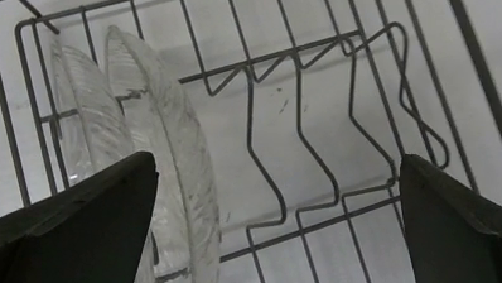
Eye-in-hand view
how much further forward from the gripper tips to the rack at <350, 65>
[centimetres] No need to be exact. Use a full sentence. Ignoring sideways offset, the rack at <350, 65> is ahead of the fingertips along the tool axis by 16 centimetres.
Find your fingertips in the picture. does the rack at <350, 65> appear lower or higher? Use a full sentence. The rack at <350, 65> is higher in the picture.
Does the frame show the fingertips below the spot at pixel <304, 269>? No.
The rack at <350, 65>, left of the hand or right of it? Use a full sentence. To line up with the rack at <350, 65>, the gripper must shift right.
